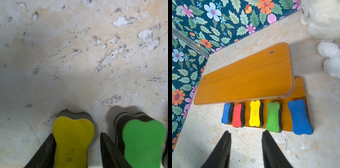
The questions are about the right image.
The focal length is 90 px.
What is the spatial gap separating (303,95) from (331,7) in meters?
0.19

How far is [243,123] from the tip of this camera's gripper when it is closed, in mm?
226

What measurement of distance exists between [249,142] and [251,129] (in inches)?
1.29

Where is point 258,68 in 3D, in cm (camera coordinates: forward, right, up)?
(18.5, 0.3, 2.8)

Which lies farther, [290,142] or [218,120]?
[218,120]

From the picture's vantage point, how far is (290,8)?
1.370ft

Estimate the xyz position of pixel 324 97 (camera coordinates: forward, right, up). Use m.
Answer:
(0.244, 0.156, -0.030)

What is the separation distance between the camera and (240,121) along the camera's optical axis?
0.989 ft

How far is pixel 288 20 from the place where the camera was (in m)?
0.40

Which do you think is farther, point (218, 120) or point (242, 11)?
point (242, 11)

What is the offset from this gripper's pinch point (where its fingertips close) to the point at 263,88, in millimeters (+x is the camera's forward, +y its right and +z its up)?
(66, 25, 41)

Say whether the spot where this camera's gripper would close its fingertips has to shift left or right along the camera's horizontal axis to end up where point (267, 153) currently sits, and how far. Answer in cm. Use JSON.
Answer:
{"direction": "right", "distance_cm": 2.1}

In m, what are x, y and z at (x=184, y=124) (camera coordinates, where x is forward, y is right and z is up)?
(0.538, -0.448, -0.238)

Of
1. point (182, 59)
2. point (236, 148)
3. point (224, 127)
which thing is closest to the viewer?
point (236, 148)

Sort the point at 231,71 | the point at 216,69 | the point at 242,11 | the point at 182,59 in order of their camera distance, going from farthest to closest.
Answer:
the point at 182,59 → the point at 216,69 → the point at 242,11 → the point at 231,71

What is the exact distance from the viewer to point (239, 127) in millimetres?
329

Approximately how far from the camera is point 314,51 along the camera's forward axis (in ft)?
0.97

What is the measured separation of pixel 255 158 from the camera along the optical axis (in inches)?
10.55

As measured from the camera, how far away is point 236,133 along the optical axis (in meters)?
0.33

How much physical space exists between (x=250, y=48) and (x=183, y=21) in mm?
477

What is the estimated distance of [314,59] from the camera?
11.36 inches

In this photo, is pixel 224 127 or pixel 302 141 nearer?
pixel 302 141

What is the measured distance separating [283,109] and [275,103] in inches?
1.11

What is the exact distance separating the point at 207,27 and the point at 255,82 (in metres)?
0.58

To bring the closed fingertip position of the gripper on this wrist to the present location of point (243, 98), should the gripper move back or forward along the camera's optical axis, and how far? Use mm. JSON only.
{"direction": "forward", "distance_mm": 83}

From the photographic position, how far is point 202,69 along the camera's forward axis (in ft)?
2.50

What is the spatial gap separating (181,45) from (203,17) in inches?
12.29
